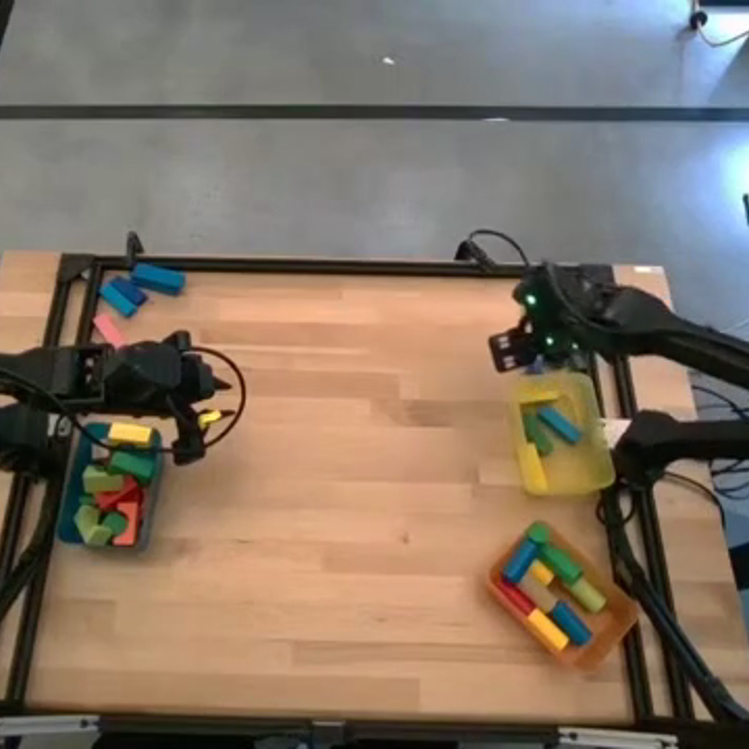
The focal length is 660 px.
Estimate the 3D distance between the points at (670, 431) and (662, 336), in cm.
20.5
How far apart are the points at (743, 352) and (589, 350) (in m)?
0.17
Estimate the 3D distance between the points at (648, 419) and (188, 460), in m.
0.64
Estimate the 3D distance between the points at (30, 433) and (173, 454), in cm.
21.0
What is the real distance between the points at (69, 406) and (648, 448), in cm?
75.2
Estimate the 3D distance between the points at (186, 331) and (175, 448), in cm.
16.0
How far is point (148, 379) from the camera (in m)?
0.76
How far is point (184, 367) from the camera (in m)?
0.85
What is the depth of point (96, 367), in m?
0.79
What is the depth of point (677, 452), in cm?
88.4
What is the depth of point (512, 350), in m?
0.94
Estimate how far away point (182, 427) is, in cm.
88.6
